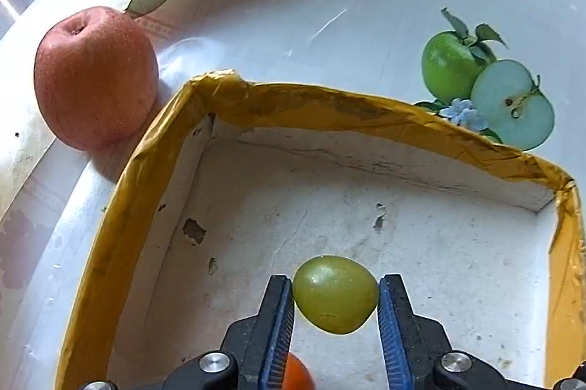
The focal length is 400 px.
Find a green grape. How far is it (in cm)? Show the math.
Position in the image: (334, 289)
Edges: (300, 266), (367, 317)
Apparent size = √((367 − 300)² + (317 − 266)²) = 84 px
Real size ≈ 2.6 cm
Distance from the camera = focal length × real size ÷ apparent size = 400 × 2.6 ÷ 84 = 12.4 cm
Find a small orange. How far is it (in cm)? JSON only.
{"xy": [298, 385], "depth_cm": 12.6}
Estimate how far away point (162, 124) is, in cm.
14.2
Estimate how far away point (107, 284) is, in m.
0.123
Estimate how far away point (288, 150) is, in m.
0.191
